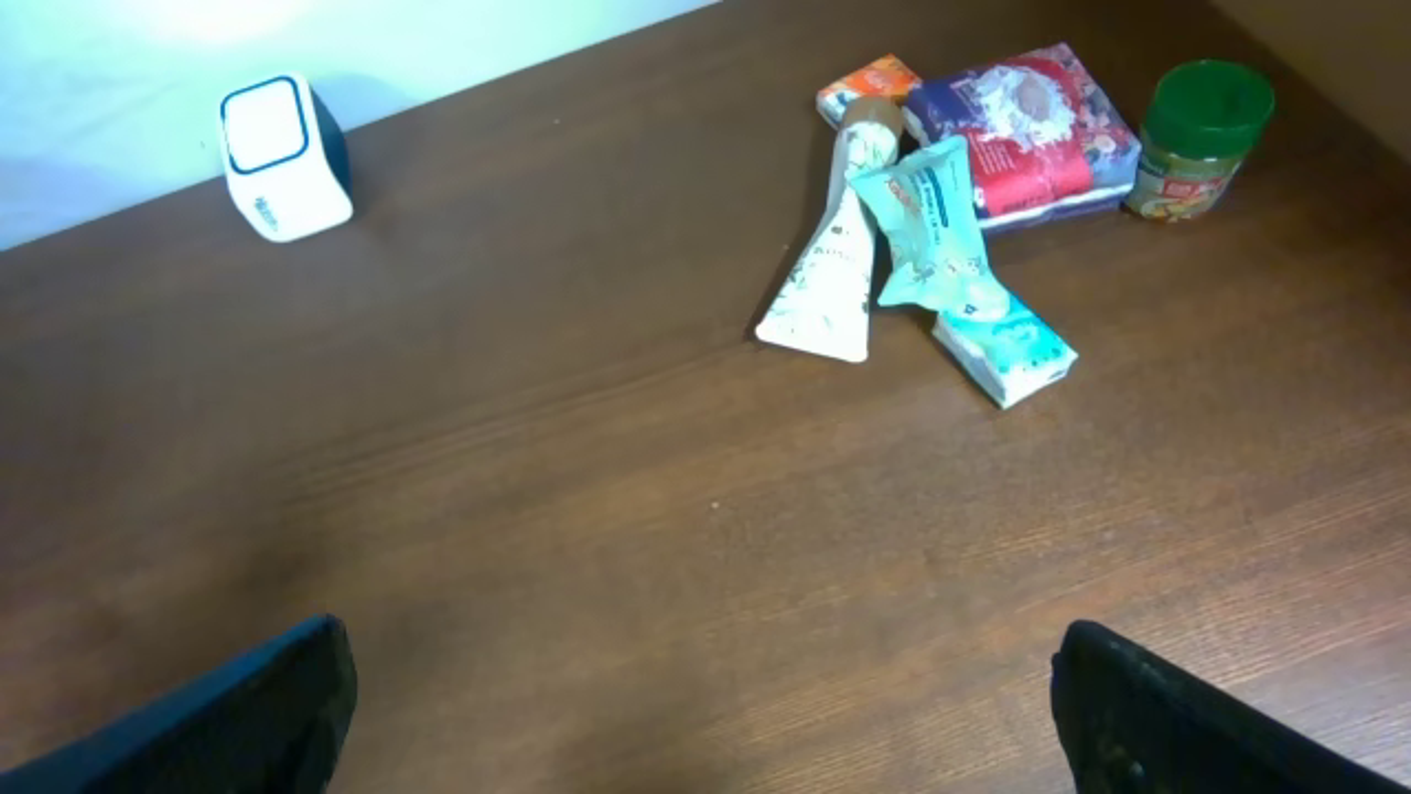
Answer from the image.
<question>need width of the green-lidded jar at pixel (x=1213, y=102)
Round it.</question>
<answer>roughly 6 cm</answer>
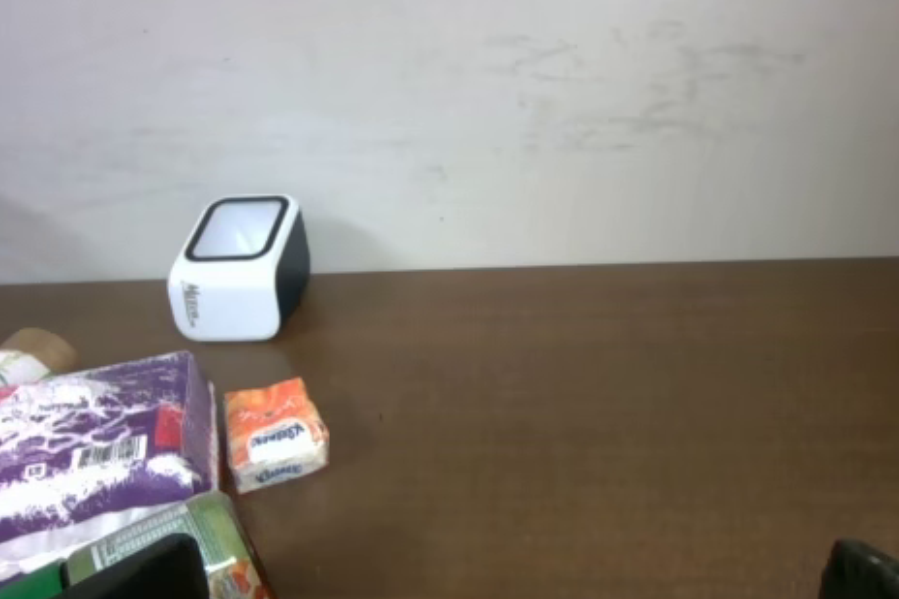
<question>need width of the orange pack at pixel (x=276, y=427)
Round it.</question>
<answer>roughly 5 cm</answer>
